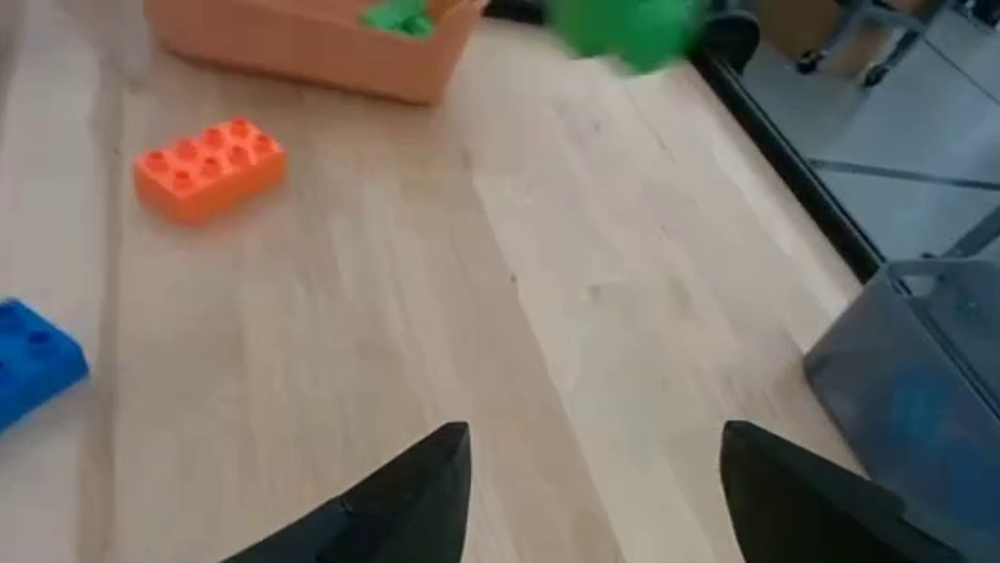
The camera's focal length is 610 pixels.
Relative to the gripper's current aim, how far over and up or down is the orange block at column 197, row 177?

Left: 0.170 meters, up: 0.028 meters.

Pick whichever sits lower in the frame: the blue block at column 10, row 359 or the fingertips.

The fingertips.

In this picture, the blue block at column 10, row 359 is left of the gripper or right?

Left.

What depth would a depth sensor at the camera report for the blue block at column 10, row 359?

0.206 meters.

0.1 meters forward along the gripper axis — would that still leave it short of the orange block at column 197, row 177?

Yep.

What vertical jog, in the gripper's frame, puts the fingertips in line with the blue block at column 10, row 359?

Down: 0.022 meters.

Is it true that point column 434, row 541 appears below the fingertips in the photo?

Yep.

